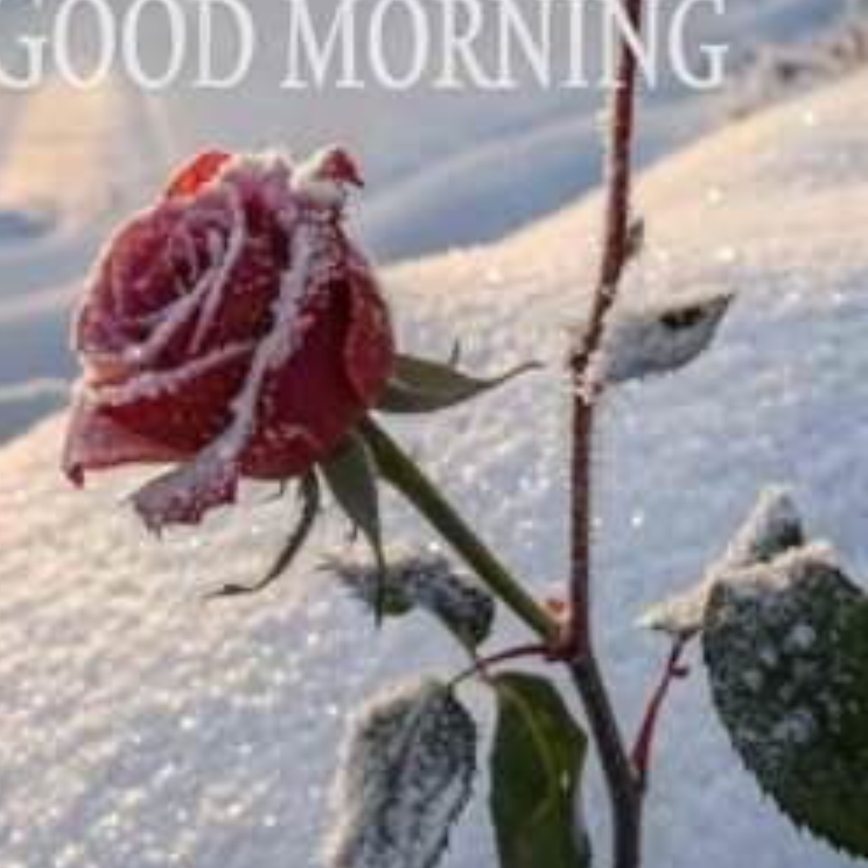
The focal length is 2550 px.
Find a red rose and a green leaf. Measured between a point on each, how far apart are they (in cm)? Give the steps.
Red rose: at (229, 334), depth ≈ 41.5 cm
Green leaf: at (540, 799), depth ≈ 46.3 cm
Difference in the image plane ≈ 10.2 cm
Depth difference = 46.3 - 41.5 = 4.8 cm
Distance = sqrt(difference in the image plane^2 + depth difference^2) = sqrt(10.2^2 + 4.8^2) = 11.3 cm
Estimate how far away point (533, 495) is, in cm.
67.7
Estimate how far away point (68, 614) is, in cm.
69.2
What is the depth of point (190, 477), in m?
0.418
